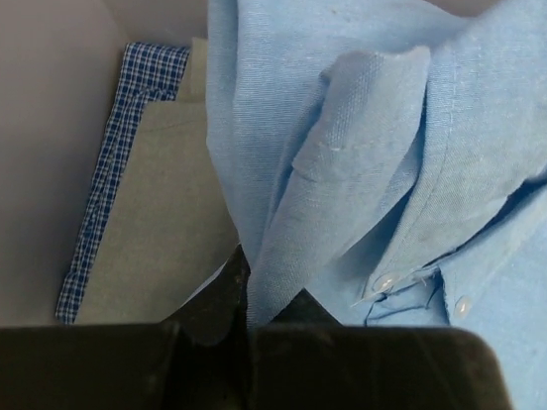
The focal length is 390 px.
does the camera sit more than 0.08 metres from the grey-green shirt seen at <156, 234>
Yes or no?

Yes

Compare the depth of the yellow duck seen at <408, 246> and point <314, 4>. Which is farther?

Not in this picture

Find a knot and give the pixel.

No knot in view

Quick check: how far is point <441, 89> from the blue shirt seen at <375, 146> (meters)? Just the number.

0.026

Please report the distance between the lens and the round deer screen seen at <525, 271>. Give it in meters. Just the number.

No round deer screen visible

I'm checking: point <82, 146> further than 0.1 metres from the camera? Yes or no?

Yes

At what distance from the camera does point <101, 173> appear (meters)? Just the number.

0.257

